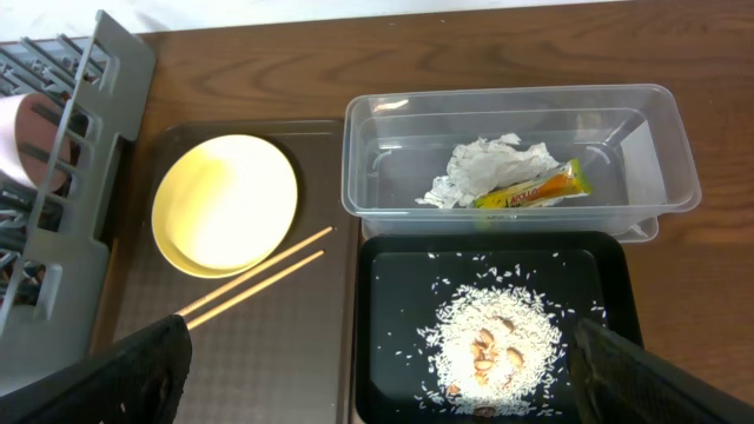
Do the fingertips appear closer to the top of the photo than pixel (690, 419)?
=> Yes.
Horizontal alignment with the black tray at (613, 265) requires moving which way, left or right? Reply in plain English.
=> In this image, the black tray at (613, 265) sits on the gripper's right.
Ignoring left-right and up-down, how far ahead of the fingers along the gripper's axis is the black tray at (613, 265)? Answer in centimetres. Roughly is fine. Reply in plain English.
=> In the pointing direction, the distance still to close between the jaws and the black tray at (613, 265) is 26 cm.
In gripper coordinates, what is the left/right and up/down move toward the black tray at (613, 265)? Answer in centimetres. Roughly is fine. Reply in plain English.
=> To line the gripper up with the black tray at (613, 265) in its own frame, it should move 24 cm right and 14 cm down.
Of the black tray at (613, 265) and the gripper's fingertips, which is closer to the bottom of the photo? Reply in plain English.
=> The gripper's fingertips are closer to the bottom edge than the black tray at (613, 265).
